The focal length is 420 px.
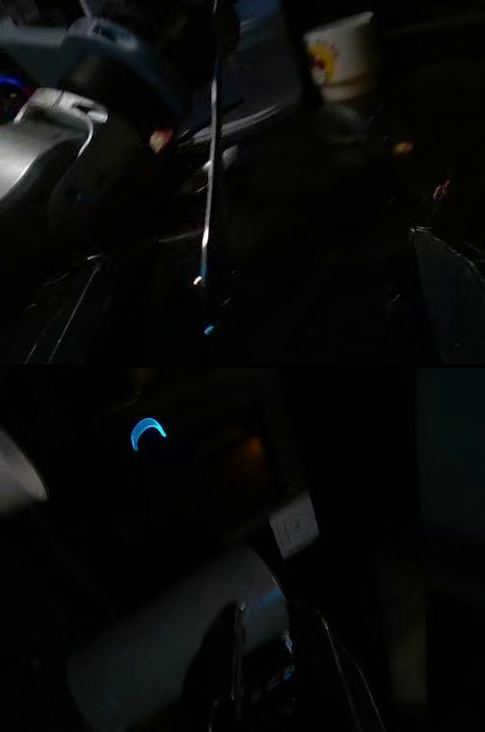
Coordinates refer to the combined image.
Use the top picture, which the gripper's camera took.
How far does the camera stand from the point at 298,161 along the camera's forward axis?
1.251 feet

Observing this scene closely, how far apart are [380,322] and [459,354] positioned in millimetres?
106

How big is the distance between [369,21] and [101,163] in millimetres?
403

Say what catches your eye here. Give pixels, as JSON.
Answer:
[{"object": "thin shiny rod", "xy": [212, 167]}]

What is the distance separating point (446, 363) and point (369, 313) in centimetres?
10.6

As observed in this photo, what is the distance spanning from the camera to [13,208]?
0.516ft

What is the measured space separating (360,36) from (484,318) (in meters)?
0.456

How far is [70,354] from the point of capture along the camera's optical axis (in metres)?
0.066

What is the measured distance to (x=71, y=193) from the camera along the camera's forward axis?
17.4 cm

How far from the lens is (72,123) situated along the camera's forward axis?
0.591 ft

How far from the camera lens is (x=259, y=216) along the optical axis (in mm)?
306

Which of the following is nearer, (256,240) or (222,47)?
(222,47)

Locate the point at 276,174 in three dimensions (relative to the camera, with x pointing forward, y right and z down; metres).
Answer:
(0.367, 0.030, -0.007)

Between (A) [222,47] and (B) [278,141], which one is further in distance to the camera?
(B) [278,141]

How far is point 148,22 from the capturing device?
20.0 centimetres

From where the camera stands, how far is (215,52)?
0.214 metres

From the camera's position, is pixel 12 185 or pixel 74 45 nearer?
pixel 12 185

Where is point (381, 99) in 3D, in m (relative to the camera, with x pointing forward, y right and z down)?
(0.471, 0.159, -0.096)
